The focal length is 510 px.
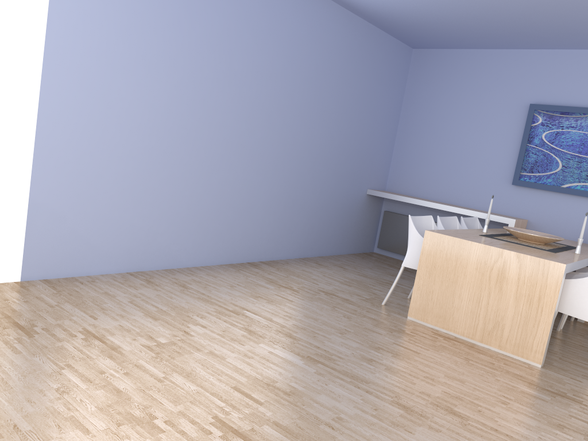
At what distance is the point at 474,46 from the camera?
5.92m

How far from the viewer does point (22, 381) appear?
84.2 inches

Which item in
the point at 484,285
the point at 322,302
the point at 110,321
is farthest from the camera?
the point at 322,302

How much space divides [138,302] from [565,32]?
4578 mm

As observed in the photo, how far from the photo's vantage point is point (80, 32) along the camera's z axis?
331 centimetres

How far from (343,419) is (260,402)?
379mm

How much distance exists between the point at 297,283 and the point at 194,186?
48.6 inches

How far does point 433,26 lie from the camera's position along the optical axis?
543 cm

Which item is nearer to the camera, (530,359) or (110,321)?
(110,321)

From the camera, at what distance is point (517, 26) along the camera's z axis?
4936 millimetres

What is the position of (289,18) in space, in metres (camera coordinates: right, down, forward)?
(-0.05, -1.88, 4.73)

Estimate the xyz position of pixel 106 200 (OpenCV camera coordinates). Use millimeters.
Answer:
(-1364, -148, 3705)

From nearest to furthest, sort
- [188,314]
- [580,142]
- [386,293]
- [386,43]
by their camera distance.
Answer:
[188,314] → [386,293] → [580,142] → [386,43]

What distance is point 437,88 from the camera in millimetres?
6341

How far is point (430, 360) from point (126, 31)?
3005 mm

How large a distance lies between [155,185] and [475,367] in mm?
2656

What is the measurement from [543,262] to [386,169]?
3.45 m

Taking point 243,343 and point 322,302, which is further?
point 322,302

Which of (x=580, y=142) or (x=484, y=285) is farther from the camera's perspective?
(x=580, y=142)

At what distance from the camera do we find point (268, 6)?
4.50 m

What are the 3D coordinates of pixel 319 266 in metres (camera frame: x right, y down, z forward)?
(0.27, 0.49, 5.39)

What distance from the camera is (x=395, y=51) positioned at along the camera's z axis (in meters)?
6.24

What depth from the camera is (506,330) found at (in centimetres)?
355
